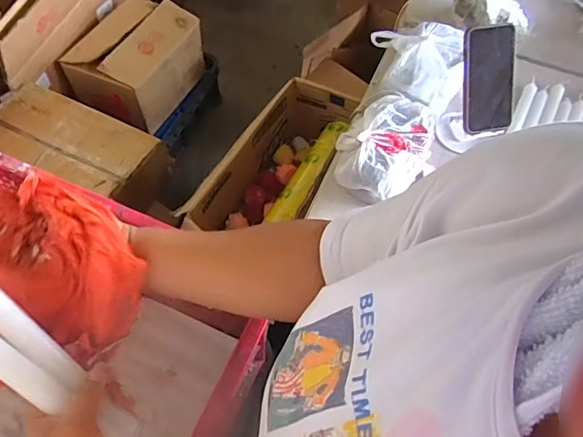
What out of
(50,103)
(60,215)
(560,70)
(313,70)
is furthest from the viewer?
(313,70)

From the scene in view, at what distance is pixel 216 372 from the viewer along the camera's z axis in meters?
0.745

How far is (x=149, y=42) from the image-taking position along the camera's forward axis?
1.422m

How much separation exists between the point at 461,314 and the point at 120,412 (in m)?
0.321

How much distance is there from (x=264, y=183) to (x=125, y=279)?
796 millimetres

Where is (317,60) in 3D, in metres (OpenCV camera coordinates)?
(0.085, -0.520, 1.559)

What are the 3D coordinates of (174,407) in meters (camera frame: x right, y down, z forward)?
(-0.183, 0.295, 0.742)

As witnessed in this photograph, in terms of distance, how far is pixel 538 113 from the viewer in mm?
852

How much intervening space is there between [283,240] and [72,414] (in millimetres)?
217

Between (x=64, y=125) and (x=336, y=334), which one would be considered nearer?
(x=336, y=334)

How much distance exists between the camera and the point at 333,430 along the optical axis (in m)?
0.255

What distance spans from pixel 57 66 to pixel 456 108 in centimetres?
117.6

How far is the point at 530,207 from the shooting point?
0.240 metres

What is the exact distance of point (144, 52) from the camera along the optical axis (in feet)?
4.653

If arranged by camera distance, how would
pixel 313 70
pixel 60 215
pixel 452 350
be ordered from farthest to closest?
pixel 313 70
pixel 60 215
pixel 452 350

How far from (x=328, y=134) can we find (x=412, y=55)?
347 millimetres

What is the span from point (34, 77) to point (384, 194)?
1.236 meters

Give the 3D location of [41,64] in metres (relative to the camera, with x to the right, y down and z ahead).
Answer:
(-0.749, -0.462, 1.424)

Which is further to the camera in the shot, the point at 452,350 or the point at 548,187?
the point at 548,187

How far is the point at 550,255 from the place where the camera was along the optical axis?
0.707 feet

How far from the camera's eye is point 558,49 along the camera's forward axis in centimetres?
94.4

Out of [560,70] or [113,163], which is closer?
[560,70]

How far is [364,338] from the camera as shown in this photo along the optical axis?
10.34 inches
